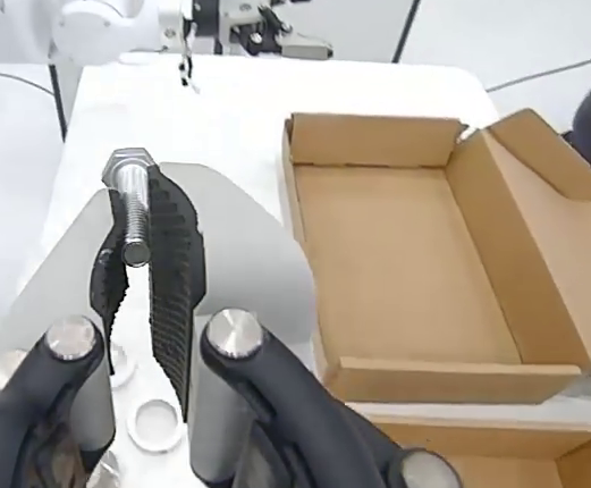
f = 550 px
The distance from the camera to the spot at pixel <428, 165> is 718 mm.
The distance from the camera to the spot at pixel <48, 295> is 92 mm.
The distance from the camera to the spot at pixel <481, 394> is 521 mm.
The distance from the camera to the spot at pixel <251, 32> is 525 mm.
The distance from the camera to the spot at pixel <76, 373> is 78 mm.
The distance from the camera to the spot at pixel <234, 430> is 89 mm.
